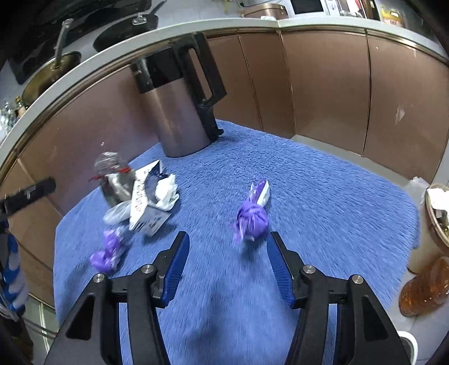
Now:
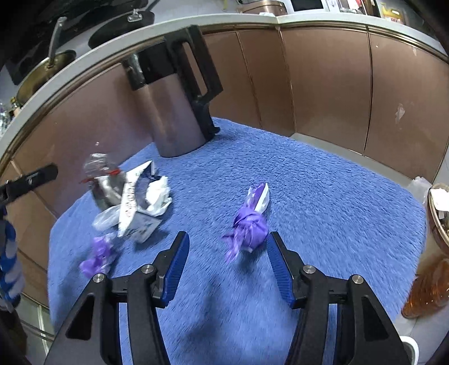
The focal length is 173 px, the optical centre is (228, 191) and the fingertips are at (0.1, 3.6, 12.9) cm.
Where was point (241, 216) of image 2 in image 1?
[244, 208]
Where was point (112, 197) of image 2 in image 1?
[122, 194]
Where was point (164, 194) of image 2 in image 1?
[172, 191]
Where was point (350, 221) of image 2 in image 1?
[343, 215]
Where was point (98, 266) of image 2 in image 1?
[108, 258]
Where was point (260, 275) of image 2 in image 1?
[261, 263]
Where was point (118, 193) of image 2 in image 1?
[127, 190]
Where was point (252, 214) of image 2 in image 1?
[254, 206]
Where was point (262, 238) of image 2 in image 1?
[263, 229]
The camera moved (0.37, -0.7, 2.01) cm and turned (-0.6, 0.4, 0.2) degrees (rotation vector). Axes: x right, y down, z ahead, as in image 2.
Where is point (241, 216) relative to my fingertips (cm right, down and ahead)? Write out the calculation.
Match in image 1: (244, 208)
Lens distortion: too large to triangulate
Depth: about 16.4 cm
Right of the camera = (x - centre x) * depth / focal length = (241 - 228) * 16.4 / 173 = 1.2 cm
Down from the camera = (y - centre y) * depth / focal length = (216 - 191) * 16.4 / 173 = 2.4 cm
From the fingertips = (right, down, depth) - fingertips = (1.2, 2.4, 16.4) - (0.1, 3.6, 12.9) = (1.1, -1.2, 3.5) cm
Would the fingertips close on that exact spot? no
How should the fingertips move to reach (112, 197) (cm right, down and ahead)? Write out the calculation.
Match in image 1: (122, 194)
Lens distortion: too large to triangulate
Depth: about 22.7 cm
Right of the camera: about -18.0 cm
Down from the camera: about 1.0 cm
From the fingertips = (right, down, depth) - fingertips = (-18.0, 1.0, 22.7) - (0.1, 3.6, 12.9) = (-18.1, -2.6, 9.8) cm
Would the fingertips close on that exact spot? no
